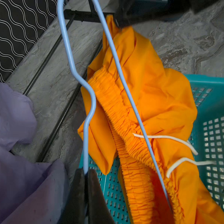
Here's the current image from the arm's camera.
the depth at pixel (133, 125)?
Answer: About 8.7 in.
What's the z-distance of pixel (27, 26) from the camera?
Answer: That's 18.5 in.
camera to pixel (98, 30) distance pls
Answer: That's 18.7 in.
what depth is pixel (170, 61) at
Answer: About 15.7 in from the camera.
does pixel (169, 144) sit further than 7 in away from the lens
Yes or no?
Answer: Yes
